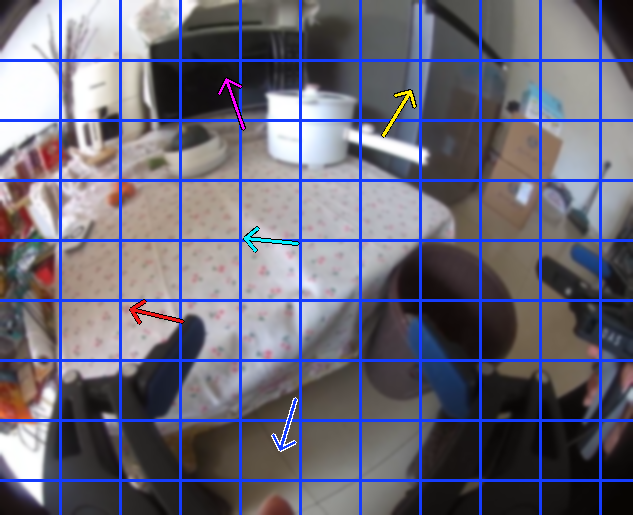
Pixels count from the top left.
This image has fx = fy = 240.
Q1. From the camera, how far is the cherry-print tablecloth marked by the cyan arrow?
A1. Estimated at 38 cm.

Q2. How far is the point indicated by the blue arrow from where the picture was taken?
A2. I'd estimate 38 cm.

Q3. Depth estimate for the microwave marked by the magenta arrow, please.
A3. Somewhere near 52 cm.

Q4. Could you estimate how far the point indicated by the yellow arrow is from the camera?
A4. I'd say 52 cm.

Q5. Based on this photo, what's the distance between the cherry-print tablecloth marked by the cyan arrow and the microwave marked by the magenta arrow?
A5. About 48 cm, straight-line.

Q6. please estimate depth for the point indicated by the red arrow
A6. Roughly 26 cm from the viewpoint.

